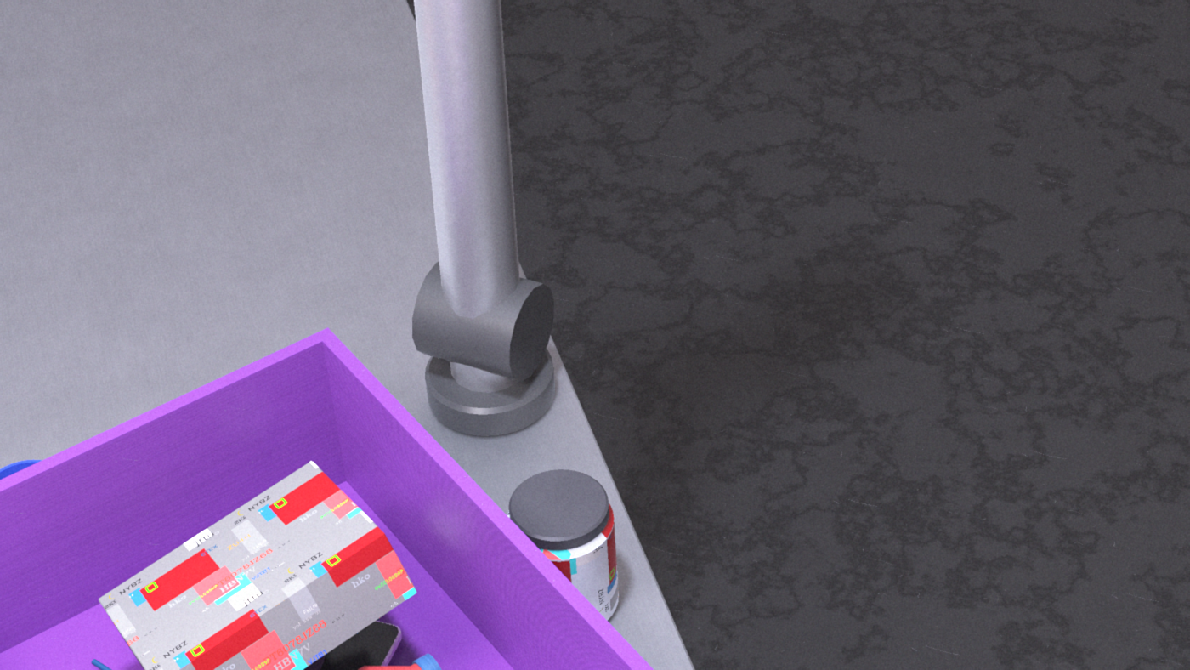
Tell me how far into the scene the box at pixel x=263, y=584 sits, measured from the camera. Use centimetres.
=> ~172cm.
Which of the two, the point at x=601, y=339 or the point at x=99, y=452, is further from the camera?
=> The point at x=601, y=339.
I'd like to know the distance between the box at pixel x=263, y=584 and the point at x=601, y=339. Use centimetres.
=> ~174cm.
